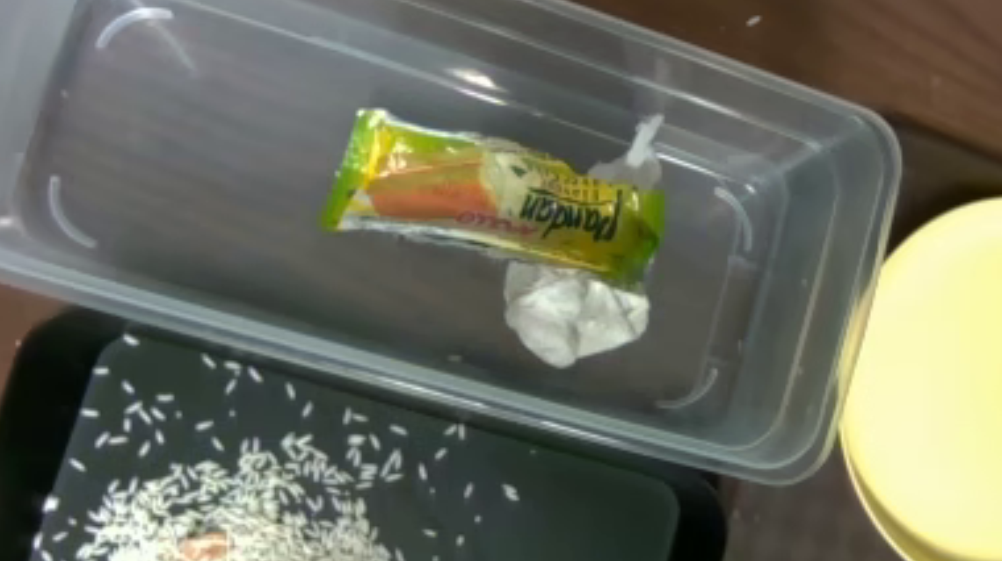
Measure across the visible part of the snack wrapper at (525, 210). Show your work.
Physical size ≈ 13.4 cm
Edge pixels: (342, 165), (657, 244)
Apparent size = √((657 − 342)² + (244 − 165)²) = 325 px
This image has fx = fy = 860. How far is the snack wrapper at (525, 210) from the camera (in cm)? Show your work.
Depth = focal length × physical size / apparent size = 860 × 13.4 / 325 = 35.5 cm
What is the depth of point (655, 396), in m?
0.381
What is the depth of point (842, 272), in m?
0.307
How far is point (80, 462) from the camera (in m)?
0.341
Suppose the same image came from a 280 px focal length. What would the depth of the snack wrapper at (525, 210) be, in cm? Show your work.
Depth = focal length × physical size / apparent size = 280 × 13.4 / 325 = 11.5 cm
